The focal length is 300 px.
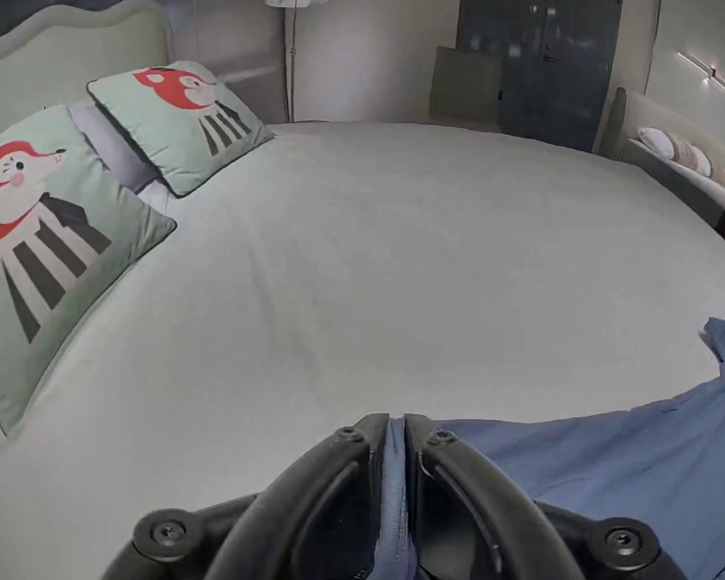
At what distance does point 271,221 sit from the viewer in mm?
432

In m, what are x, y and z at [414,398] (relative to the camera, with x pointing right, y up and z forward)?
(0.039, -0.085, 0.221)

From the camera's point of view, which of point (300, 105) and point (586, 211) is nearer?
point (586, 211)

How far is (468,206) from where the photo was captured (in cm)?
45.4

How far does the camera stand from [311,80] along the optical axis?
2.038 meters

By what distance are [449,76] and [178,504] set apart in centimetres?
185.1

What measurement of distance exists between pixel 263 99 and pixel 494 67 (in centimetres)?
152.6

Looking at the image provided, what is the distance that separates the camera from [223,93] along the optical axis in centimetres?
66.7

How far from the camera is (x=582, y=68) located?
1.613 m

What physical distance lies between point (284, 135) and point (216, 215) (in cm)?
52.2

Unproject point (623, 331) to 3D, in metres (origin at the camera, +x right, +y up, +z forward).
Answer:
(0.288, -0.047, 0.247)

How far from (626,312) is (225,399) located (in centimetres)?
43.9

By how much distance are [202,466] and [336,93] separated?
257.6cm

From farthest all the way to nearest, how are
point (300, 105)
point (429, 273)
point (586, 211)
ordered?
1. point (300, 105)
2. point (586, 211)
3. point (429, 273)

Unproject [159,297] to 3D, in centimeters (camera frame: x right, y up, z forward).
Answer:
(-25.2, -0.9, 32.2)

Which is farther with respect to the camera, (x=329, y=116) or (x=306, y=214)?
(x=329, y=116)

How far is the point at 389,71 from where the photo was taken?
1952mm

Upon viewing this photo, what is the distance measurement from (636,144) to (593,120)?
1.665 feet

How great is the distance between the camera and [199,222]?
17.81 inches

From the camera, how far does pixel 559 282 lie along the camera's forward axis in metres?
0.311

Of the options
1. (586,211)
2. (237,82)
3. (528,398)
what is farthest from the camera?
(237,82)

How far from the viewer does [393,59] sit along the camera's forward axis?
188.7cm

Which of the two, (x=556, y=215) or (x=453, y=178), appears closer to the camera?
(x=556, y=215)
